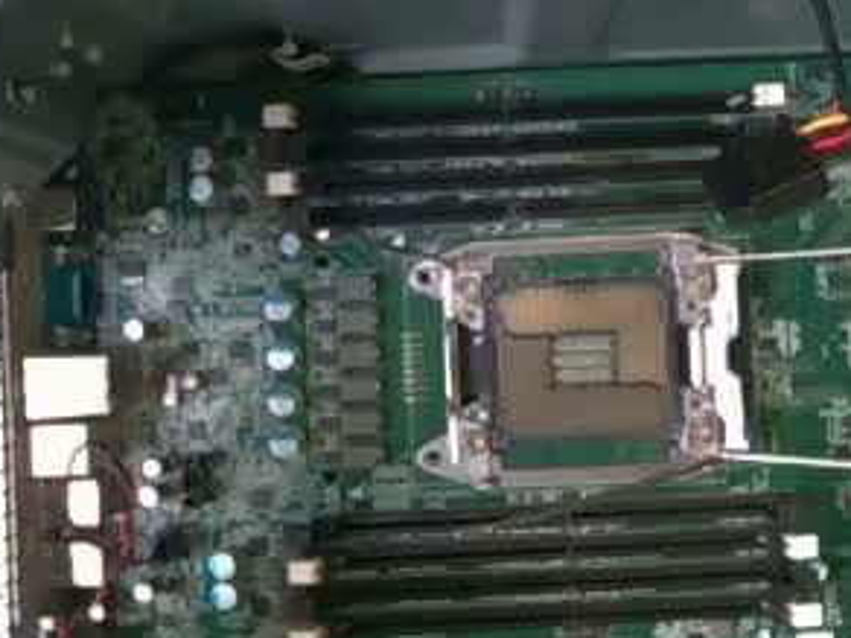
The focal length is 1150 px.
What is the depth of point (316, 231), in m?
0.358
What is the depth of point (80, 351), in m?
0.344
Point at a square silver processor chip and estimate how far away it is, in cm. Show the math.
Position in the image: (590, 374)
Opposite edges: (447, 366), (726, 356)
Size in the image = √((726 − 447)² + (366 − 356)²) = 279 px
True size ≈ 8.6 cm
Distance = focal length × true size / size in the image = 1150 × 8.6 / 279 = 35.4 cm
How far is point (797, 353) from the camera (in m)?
0.359
